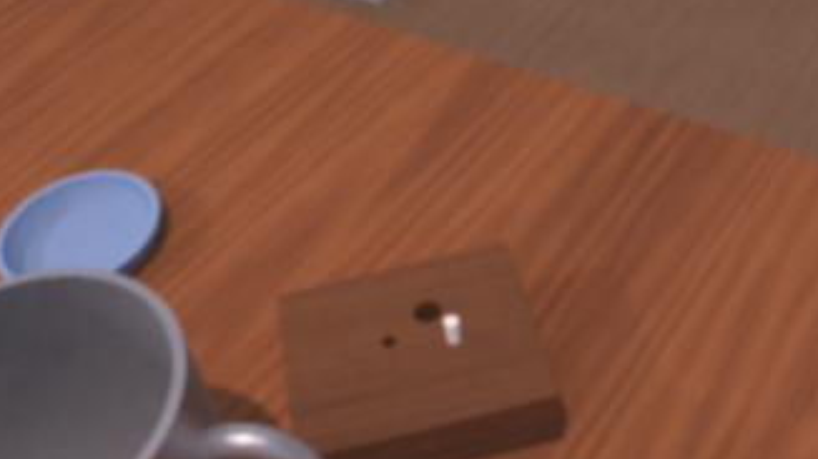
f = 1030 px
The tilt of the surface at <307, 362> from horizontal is 0 deg.
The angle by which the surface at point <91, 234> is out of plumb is 90 deg.
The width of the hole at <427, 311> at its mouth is 0.011 m.
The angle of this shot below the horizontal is 45 deg.
